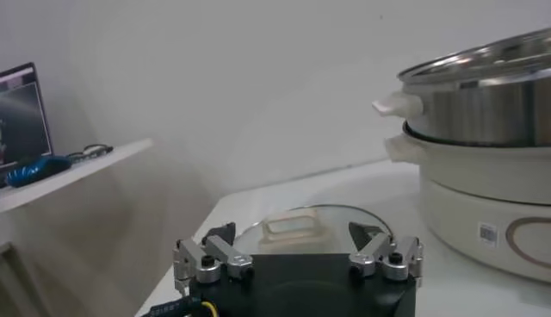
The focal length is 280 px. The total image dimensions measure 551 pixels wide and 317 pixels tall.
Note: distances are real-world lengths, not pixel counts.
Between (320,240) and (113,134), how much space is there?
2.244ft

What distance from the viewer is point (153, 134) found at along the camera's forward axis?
0.78m

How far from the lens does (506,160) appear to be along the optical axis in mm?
250

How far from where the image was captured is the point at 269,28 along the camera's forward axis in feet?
2.14

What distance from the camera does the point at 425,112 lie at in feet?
1.01

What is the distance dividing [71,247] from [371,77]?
42.71 inches

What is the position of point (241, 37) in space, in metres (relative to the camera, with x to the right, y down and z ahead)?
(-0.087, -0.292, 0.668)

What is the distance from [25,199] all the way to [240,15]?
54.1 centimetres

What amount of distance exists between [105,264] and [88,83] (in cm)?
59.5

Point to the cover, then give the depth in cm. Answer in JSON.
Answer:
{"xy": [301, 226], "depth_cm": 42.9}

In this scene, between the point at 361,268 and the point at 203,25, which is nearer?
the point at 361,268

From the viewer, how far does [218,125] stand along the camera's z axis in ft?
2.43

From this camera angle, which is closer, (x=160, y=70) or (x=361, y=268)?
(x=361, y=268)

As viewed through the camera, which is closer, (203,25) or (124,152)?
(124,152)

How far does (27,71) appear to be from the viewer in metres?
0.69

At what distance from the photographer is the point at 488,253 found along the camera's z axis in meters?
0.29

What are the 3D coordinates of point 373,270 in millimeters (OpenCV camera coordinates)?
(51, 59, 152)

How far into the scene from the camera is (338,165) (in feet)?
2.38
